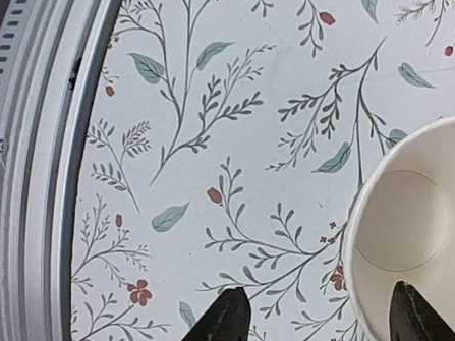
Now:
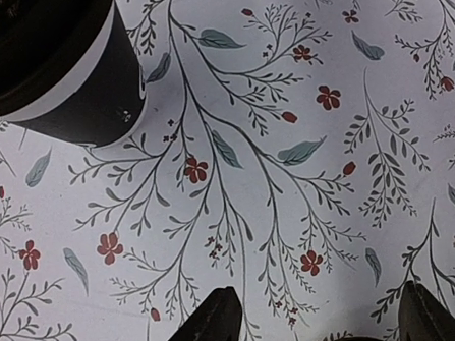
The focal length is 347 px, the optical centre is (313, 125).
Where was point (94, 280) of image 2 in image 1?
hidden
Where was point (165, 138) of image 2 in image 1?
[322, 239]
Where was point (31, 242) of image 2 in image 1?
[144, 282]
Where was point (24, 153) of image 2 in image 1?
[155, 193]
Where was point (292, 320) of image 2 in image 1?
out of view
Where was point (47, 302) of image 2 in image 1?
[146, 336]
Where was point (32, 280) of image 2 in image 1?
[135, 313]
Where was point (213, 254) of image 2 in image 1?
out of view
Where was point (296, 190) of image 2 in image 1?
hidden
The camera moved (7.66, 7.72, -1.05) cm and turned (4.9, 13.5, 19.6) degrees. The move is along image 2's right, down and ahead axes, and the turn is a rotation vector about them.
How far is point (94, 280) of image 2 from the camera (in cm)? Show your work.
Match in image 1: hidden, so can't triangulate
Depth by eye ≈ 16.7 cm
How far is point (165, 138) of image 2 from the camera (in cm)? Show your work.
Match in image 1: (322, 239)
Lens distortion: too large to triangulate
Depth by eye ≈ 20.0 cm
